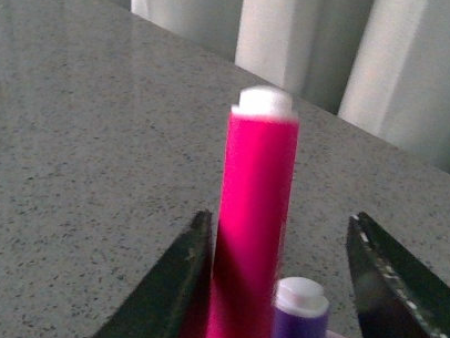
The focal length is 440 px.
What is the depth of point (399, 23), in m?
0.312
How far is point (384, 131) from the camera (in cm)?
36.7
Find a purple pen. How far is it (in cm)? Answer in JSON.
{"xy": [299, 305], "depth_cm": 10.4}
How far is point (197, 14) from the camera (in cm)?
46.8
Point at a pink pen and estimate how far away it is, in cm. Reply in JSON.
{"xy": [263, 125], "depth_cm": 8.1}
